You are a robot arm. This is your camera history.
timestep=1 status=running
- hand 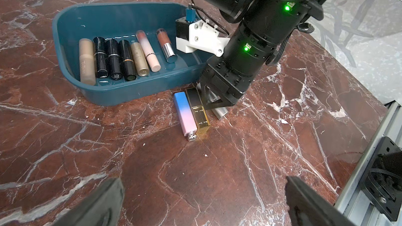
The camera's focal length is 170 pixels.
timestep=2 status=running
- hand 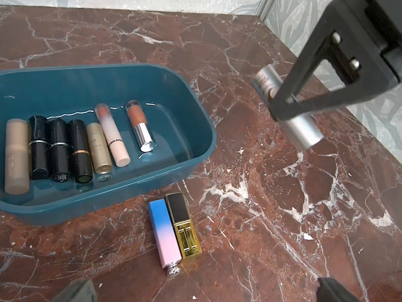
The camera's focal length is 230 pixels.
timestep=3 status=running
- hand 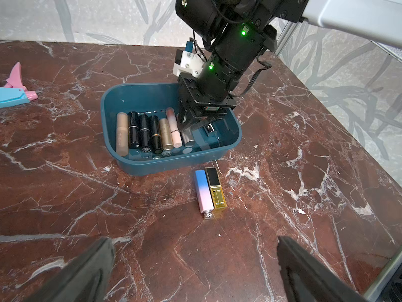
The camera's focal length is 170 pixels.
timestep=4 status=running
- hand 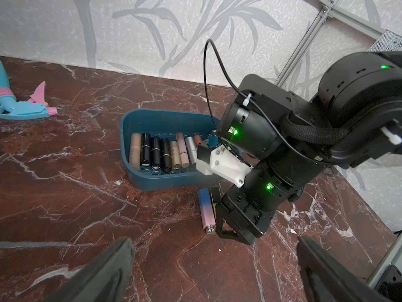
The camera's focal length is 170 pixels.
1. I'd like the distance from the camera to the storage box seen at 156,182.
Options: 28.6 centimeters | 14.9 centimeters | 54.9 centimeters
28.6 centimeters
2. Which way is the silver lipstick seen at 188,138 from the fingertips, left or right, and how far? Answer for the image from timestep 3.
left by 1.0 centimeters
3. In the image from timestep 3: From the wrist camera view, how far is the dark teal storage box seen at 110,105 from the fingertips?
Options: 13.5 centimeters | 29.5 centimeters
29.5 centimeters
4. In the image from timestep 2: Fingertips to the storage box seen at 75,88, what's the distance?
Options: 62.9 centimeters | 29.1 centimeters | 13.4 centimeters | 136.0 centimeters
29.1 centimeters
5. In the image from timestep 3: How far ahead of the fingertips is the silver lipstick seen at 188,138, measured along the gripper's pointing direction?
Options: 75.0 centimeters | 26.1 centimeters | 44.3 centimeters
26.1 centimeters
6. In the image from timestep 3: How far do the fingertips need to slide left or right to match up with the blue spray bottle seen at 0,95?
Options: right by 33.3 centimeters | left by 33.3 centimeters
left by 33.3 centimeters
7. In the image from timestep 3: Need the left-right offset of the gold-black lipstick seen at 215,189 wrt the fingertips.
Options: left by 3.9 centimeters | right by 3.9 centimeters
right by 3.9 centimeters
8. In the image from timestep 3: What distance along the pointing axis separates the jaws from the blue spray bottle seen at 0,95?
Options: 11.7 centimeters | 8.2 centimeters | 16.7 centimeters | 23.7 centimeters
23.7 centimeters
